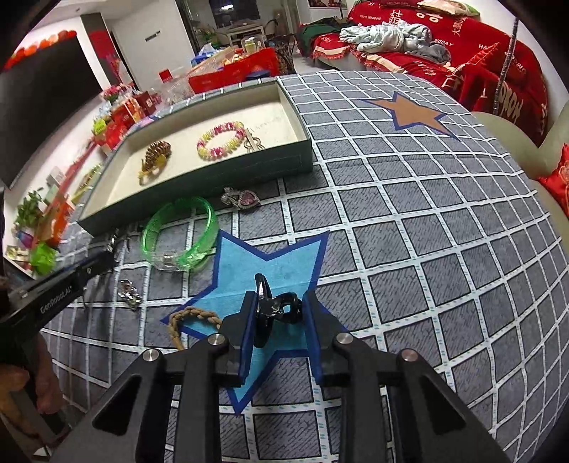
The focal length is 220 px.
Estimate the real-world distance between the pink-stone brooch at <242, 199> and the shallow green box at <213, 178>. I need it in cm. 3.4 cm
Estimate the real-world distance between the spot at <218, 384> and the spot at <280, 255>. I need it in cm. 10.4 cm
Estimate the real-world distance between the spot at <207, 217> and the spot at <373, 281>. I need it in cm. 14.5 cm
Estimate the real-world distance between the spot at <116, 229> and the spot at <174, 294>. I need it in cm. 13.4 cm
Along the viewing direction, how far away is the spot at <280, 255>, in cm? 15.5 cm
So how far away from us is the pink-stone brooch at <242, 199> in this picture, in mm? 182 mm
